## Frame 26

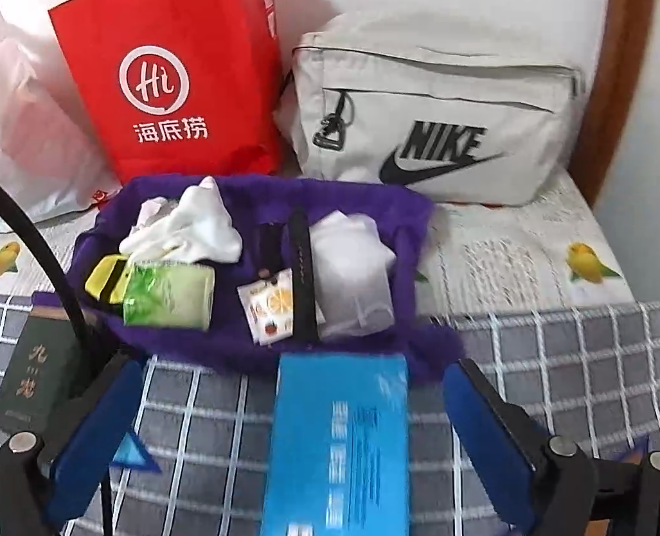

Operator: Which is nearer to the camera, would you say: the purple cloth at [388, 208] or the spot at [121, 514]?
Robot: the spot at [121, 514]
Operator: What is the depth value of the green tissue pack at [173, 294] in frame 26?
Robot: approx. 306 mm
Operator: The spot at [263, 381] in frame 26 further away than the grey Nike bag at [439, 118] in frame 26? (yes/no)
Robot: no
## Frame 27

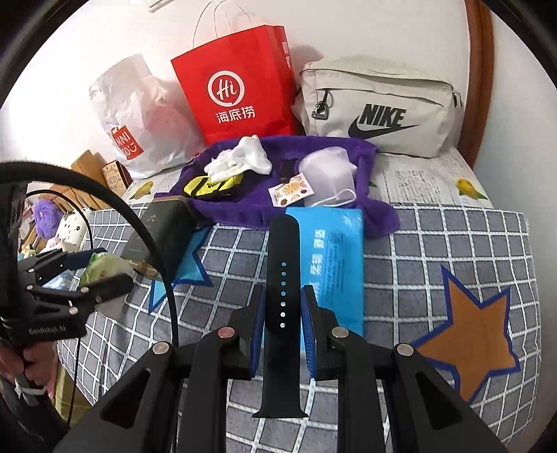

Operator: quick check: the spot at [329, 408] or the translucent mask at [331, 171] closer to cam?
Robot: the spot at [329, 408]
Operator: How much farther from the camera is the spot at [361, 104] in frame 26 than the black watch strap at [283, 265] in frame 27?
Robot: 251 mm
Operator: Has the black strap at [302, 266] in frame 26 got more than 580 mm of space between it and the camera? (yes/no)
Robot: no
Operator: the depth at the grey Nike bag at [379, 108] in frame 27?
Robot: approx. 315 mm
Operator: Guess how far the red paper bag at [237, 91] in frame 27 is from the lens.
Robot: approx. 356 mm
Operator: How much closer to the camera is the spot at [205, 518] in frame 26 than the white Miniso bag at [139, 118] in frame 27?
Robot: 105 mm
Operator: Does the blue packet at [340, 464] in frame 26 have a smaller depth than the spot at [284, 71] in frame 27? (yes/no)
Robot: yes
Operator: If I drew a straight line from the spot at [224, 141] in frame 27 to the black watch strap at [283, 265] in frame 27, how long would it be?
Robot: approx. 418 mm
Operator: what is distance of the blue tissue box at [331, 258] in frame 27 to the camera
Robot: approx. 191 mm
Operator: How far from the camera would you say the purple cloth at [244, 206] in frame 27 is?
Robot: approx. 286 mm
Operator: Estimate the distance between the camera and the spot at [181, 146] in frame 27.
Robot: approx. 454 mm
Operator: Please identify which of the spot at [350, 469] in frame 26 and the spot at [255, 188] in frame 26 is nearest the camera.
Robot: the spot at [350, 469] in frame 26
